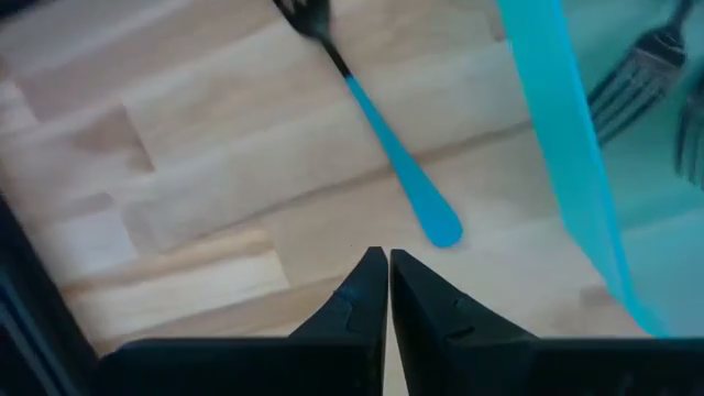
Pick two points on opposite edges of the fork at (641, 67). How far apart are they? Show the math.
Real size ≈ 2.3 cm
Edge pixels: (627, 55), (667, 90)
Size in pixels = √((667 − 627)² + (90 − 55)²) = 53 px
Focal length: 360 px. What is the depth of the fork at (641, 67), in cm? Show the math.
Depth = focal length × real size ÷ size in pixels = 360 × 2.3 ÷ 53 = 15.6 cm
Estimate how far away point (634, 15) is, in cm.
14.3
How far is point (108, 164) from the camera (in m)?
0.20
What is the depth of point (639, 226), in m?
0.17
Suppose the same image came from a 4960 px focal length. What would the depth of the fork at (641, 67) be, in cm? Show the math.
Depth = focal length × real size ÷ size in pixels = 4960 × 2.3 ÷ 53 = 215.2 cm
